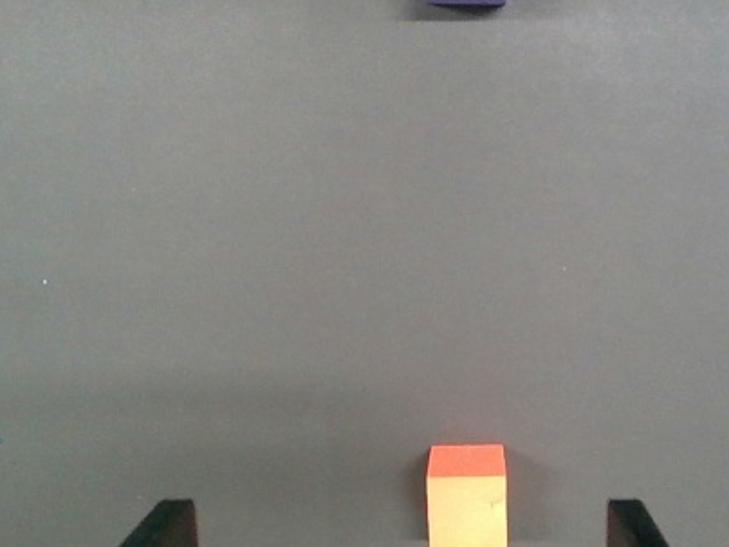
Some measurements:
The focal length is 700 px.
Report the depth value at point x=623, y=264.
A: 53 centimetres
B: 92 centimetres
A
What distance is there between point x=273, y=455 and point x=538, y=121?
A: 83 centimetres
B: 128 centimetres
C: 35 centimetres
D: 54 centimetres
C
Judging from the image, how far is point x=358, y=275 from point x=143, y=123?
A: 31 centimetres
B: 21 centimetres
B
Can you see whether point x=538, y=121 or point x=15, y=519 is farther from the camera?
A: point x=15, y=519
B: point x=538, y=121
A
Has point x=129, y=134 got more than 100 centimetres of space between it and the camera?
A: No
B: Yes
A
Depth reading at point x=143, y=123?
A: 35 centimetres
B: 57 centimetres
B
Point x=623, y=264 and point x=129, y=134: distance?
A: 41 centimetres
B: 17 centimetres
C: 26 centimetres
A
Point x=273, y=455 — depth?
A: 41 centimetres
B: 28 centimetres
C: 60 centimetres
C
